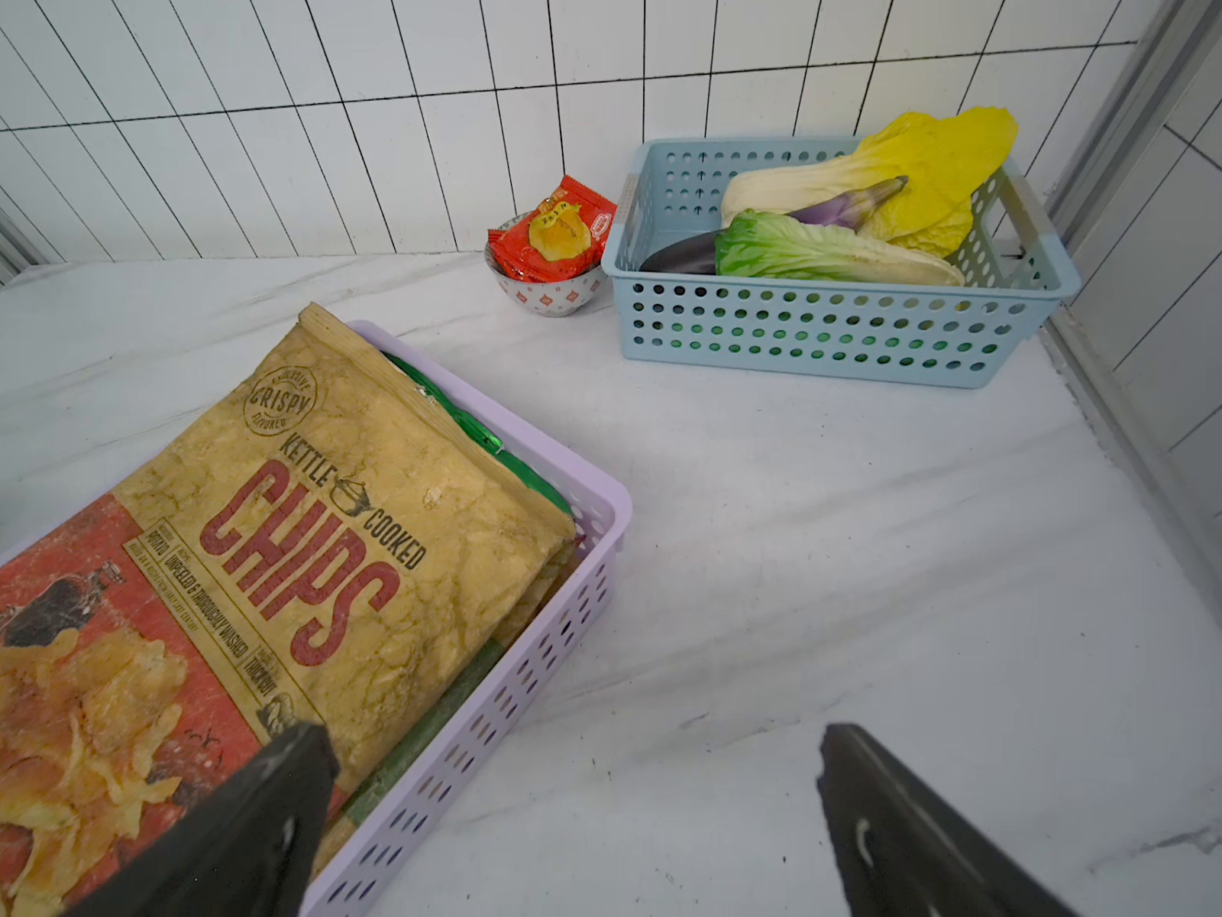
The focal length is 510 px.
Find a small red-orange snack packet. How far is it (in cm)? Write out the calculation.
Location: (551, 246)
Edge pixels: (506, 273), (608, 200)
Size in pixels = √((608 − 506)² + (273 − 200)²) = 125 px
Physical size ≈ 11.4 cm
Distance from the camera = focal length × physical size / size in pixels = 510 × 11.4 / 125 = 46.5 cm
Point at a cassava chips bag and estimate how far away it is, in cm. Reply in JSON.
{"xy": [311, 558], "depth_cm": 25.7}
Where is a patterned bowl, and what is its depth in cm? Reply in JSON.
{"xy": [551, 300], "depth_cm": 43.2}
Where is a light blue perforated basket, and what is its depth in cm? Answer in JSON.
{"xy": [932, 335], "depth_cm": 34.7}
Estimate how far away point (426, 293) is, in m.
0.527
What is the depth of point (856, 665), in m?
0.274
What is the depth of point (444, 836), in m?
0.248
